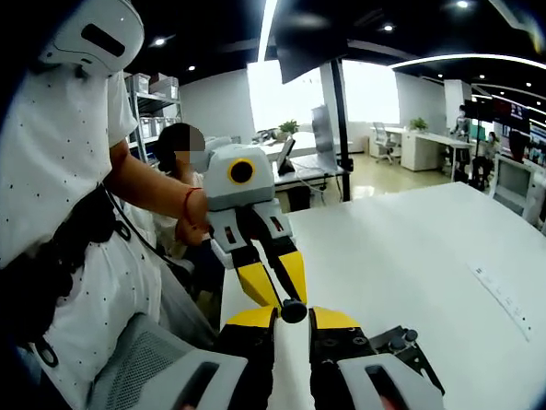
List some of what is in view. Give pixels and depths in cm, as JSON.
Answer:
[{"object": "rubber stopper", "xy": [295, 310], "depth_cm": 11.3}]

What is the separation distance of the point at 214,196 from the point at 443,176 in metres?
4.720

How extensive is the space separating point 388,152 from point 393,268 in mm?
4779

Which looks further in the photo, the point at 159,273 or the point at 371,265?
the point at 371,265

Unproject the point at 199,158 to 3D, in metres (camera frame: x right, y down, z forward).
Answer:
(-0.082, -0.051, 0.202)

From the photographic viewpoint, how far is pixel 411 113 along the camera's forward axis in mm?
4156

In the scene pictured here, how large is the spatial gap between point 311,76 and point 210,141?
492.3 centimetres

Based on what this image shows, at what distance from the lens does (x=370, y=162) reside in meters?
4.188

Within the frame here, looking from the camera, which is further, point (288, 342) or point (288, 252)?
point (288, 342)

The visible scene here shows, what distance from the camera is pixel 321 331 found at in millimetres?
75

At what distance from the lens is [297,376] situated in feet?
0.668

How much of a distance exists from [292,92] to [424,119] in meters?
4.037

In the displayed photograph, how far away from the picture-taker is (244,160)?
190 millimetres

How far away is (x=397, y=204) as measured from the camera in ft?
2.049

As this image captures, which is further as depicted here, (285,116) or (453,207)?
(285,116)

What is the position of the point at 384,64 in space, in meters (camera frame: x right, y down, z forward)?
(3.039, -4.073, 3.758)

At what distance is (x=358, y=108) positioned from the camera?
4.287 meters

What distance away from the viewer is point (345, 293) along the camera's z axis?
33.6 cm
